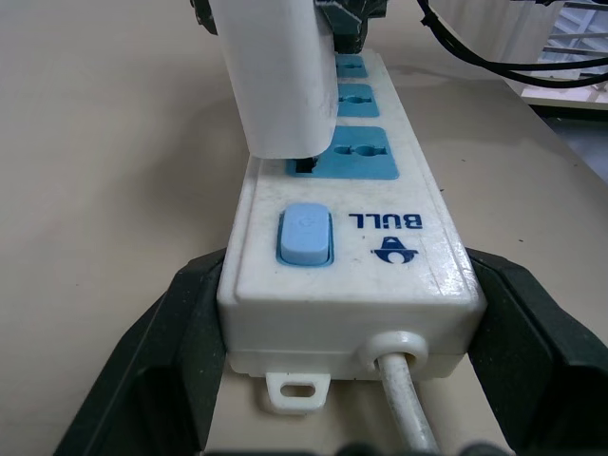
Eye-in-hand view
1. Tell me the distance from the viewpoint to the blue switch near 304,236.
Approximately 8.5 centimetres.
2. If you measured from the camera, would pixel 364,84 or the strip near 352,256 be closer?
The strip near 352,256.
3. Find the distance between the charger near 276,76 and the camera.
Approximately 8.0 centimetres.
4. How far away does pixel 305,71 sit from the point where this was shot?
Approximately 8.0 centimetres.
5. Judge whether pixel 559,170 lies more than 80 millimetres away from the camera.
Yes.
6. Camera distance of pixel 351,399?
Approximately 9.8 centimetres.
